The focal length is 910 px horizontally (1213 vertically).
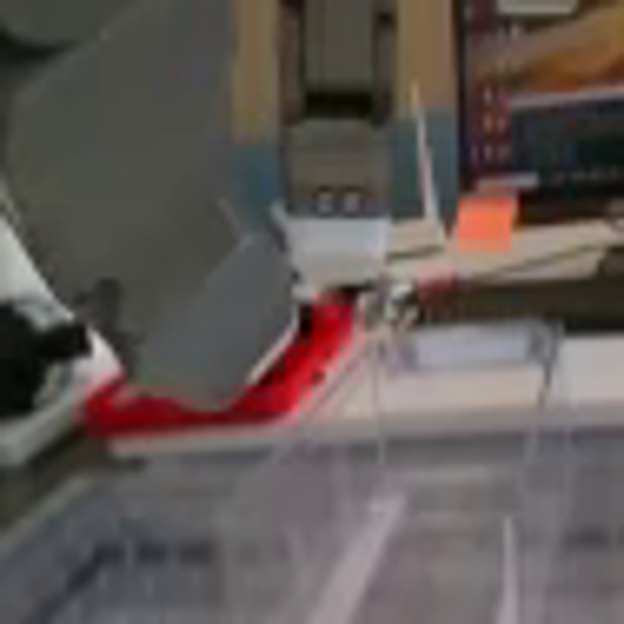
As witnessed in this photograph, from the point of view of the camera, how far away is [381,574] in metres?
0.331

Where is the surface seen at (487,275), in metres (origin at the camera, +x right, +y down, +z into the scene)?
(0.231, -0.036, 1.177)

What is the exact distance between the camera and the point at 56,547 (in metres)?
0.481

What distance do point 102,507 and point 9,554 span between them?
57 mm

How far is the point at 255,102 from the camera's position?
2.904 meters

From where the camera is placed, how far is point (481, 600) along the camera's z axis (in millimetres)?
310

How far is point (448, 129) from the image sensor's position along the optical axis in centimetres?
245.8

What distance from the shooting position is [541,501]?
35.2 cm

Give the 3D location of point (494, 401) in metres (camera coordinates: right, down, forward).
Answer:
(0.093, 0.035, 0.458)

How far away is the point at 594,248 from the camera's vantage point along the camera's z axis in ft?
3.935

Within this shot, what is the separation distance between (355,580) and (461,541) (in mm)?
44

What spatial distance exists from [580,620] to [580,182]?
0.797 metres

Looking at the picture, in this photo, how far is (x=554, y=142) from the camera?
1.089 metres

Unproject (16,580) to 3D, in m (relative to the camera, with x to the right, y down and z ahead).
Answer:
(-0.134, 0.094, 0.454)

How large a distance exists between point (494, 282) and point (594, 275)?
13.9 centimetres

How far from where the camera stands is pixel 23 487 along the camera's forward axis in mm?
881
